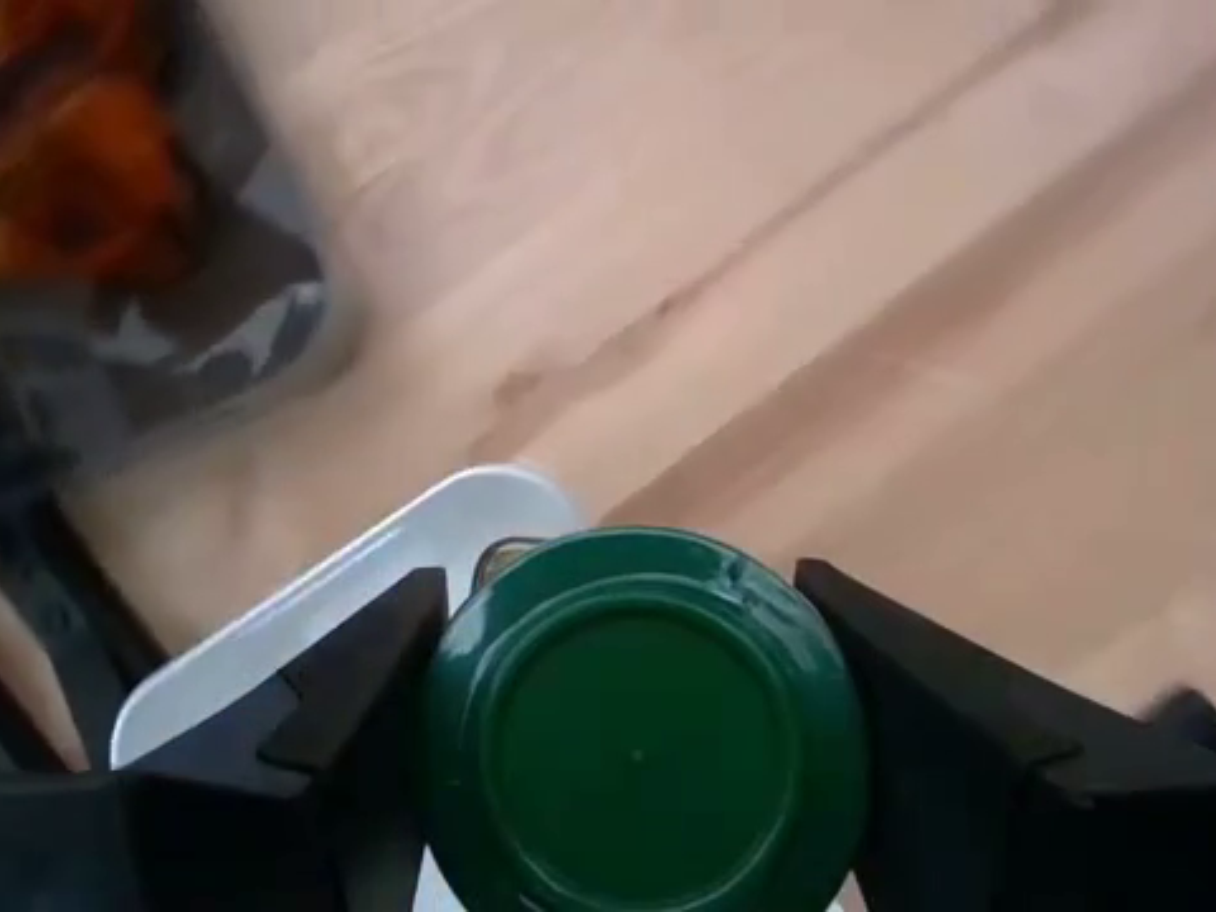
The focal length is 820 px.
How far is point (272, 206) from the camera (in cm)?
28.7
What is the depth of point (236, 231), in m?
0.288
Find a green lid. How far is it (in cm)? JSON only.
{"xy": [647, 763], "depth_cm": 7.9}
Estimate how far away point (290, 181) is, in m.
0.287
